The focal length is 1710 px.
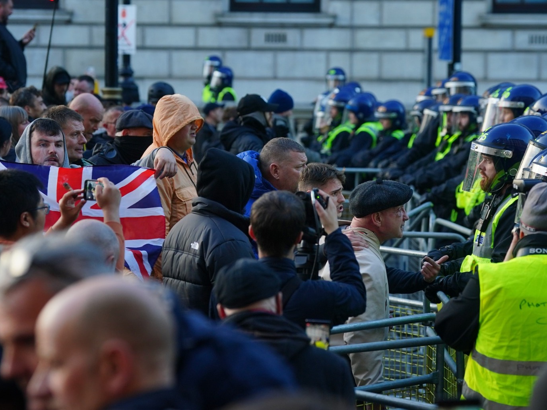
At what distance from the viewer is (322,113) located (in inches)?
1282

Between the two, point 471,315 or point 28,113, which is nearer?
point 471,315

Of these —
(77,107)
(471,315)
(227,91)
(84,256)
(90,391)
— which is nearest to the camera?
(90,391)

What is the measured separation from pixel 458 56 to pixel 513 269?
21.4 meters

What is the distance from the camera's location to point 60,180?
964 cm

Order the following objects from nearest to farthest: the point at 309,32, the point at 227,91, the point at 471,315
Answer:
the point at 471,315, the point at 227,91, the point at 309,32

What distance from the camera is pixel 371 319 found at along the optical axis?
8727 mm

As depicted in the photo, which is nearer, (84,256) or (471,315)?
(84,256)

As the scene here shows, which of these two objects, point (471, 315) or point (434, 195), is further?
point (434, 195)

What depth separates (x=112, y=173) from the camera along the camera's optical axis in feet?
32.0

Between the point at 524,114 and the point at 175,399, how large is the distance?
13.6 m

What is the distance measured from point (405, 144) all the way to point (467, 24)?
15089 mm

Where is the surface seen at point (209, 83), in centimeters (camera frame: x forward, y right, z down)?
(3466, -130, -248)

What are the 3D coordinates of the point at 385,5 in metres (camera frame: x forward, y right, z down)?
(41.10, 2.71, -4.81)

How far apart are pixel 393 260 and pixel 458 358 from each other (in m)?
8.90

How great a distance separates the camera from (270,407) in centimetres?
302

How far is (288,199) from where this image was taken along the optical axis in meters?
7.04

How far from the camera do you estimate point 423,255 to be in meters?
11.5

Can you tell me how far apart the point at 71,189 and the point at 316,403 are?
6279mm

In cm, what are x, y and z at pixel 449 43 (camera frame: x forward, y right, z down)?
(2797, 289, -265)

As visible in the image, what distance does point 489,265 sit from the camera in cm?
709

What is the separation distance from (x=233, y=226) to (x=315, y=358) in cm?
306

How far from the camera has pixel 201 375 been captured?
13.2 ft
